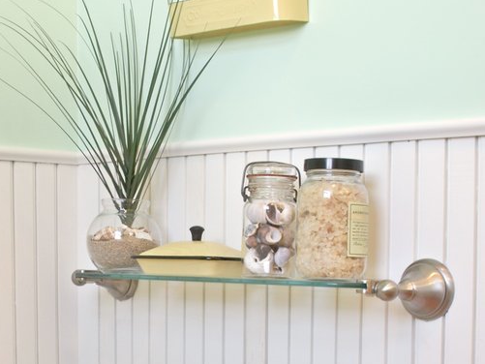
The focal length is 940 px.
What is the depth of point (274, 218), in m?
1.44
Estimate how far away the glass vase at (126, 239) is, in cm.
172.0
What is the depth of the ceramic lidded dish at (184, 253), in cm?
152.5
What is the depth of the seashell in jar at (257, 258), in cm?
144.7
